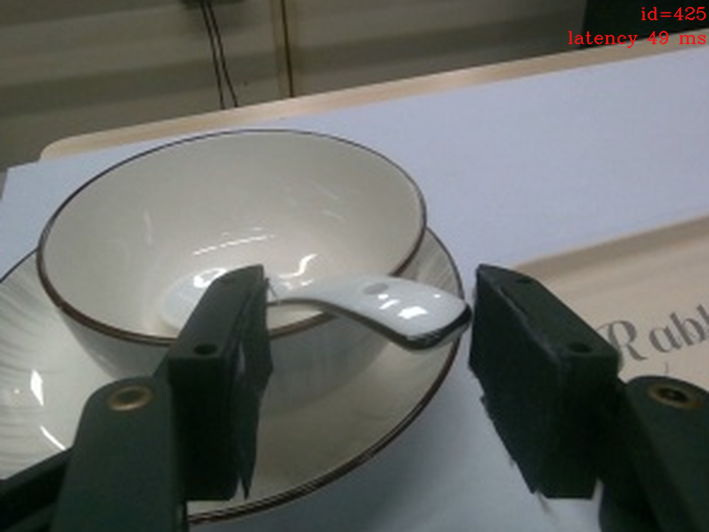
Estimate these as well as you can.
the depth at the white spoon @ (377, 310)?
approx. 3.9 in
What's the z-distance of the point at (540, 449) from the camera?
approx. 3.1 in
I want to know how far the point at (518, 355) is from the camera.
approx. 3.3 in
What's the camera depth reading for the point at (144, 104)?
approx. 49.9 in
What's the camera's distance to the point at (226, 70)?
approx. 51.1 in
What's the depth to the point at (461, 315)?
approx. 3.3 in
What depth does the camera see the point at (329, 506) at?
approx. 6.2 in
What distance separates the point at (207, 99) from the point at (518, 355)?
approx. 54.1 in
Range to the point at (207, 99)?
approx. 51.9 in
